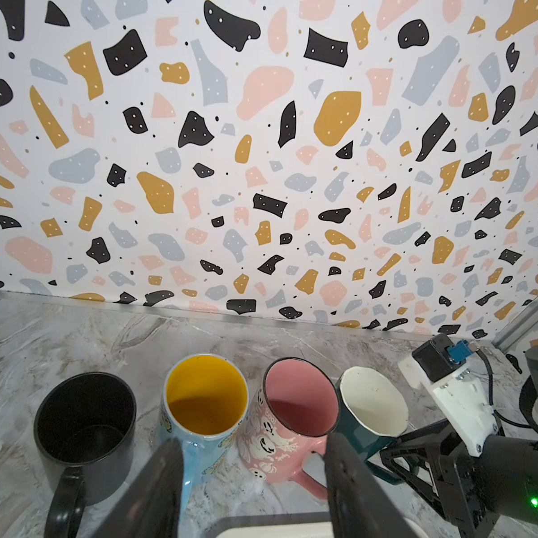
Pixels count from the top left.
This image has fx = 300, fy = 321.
Q: On a round trip from its current spot to the pink mug located at (292, 391) and back, does the gripper's return leg head left in the camera view?
A: yes
Q: To shift the view from the yellow-lined blue mug located at (205, 391) toward the pink mug located at (292, 391), should the camera pan right or left?
A: right
Q: Looking at this photo, which side of the yellow-lined blue mug located at (205, 391) holds the black mug located at (85, 415), left or right?
A: left
Q: Which way does the black mug located at (85, 415) travel if it's shoved inward, toward the photo's middle, left or right?
A: right
Q: Which direction, left or right, do you sweep the dark green mug located at (378, 396) to get it farther from the gripper, as the camera sees it?
A: right
